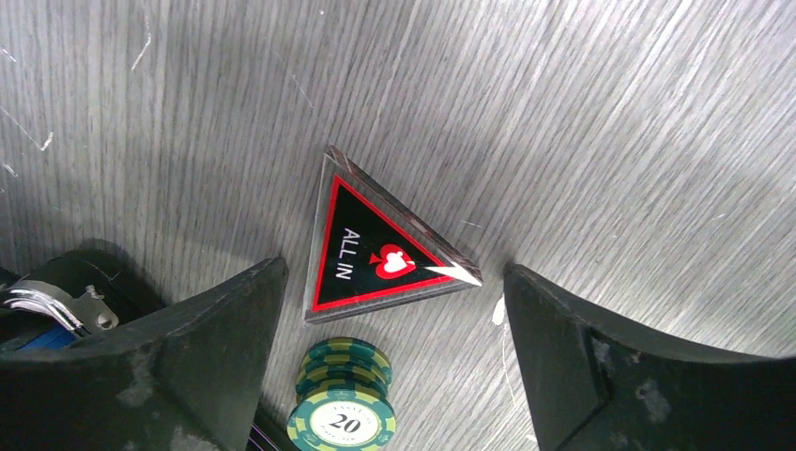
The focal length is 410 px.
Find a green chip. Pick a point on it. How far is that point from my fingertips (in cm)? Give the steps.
Where the fingertips would meet: pixel (391, 272), depth ≈ 14.9 cm
Green chip: pixel (344, 415), depth ≈ 15.8 cm
Ahead = object depth - fingertip depth = 15.8 - 14.9 = 0.9 cm
Right of the fingertips ≈ -1.9 cm
Down from the fingertips ≈ 5.7 cm
Distance = √(ahead² + right² + down²) = √(0.9² + (-1.9)² + 5.7²) = 6.1 cm
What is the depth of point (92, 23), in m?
0.114
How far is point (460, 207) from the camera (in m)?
0.140
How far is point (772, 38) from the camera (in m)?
0.114
